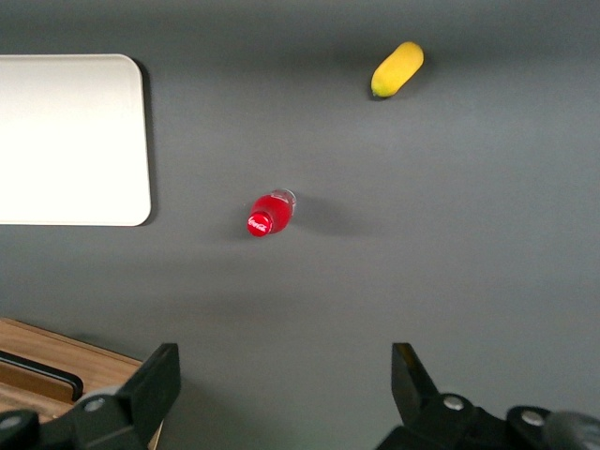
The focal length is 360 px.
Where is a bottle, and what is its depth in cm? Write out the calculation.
Location: (272, 211)
Edges: (263, 195), (280, 231)
Size in pixels = sqrt((280 - 263)^2 + (231 - 195)^2) = 40 px
Actual size: about 5.2 cm
Distance = focal length * actual size / size in pixels = 360 * 5.2 / 40 = 46.8 cm
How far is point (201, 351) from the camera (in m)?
0.641
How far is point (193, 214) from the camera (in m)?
0.597
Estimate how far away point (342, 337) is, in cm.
62.3
